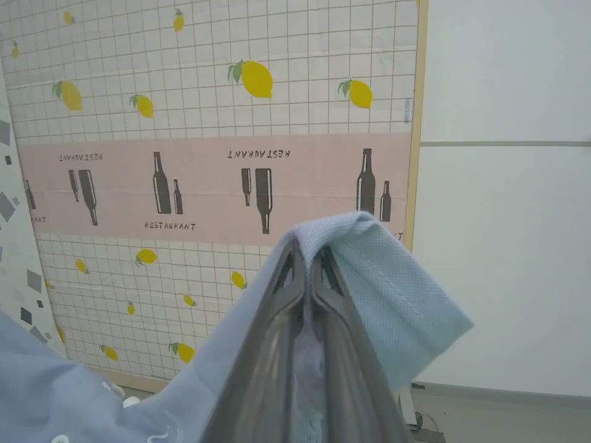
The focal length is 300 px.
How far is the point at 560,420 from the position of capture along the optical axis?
932 millimetres

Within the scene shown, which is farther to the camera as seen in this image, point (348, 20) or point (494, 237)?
point (494, 237)

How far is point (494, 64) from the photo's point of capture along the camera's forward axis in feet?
2.579

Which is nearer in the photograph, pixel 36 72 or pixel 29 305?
pixel 36 72

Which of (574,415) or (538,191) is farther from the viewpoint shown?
(574,415)

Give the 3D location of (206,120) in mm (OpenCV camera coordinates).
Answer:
(-238, -273, 818)

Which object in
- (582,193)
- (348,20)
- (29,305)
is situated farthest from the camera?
(29,305)

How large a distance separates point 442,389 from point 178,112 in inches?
48.35

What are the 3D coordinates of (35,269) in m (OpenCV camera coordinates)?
(-0.950, 0.177, 1.091)

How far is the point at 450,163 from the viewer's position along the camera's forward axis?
86.8 centimetres

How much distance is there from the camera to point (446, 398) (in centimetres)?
105.1

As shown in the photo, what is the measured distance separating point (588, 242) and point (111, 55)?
1441 mm

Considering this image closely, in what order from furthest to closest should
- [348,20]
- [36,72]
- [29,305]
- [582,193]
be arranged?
[29,305] → [36,72] → [582,193] → [348,20]

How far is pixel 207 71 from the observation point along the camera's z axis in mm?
787

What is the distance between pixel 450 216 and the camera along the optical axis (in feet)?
2.959

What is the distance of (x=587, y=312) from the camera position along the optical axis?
2.861ft

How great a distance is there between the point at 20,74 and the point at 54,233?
20.17 inches

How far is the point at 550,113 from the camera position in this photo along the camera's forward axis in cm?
78.3

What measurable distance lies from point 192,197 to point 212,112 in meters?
0.244

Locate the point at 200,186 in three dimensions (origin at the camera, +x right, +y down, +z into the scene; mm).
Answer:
(-268, -100, 865)

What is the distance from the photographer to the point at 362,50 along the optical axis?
0.702m

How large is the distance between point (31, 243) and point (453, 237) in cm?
142.7

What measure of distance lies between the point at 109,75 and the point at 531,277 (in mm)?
1362
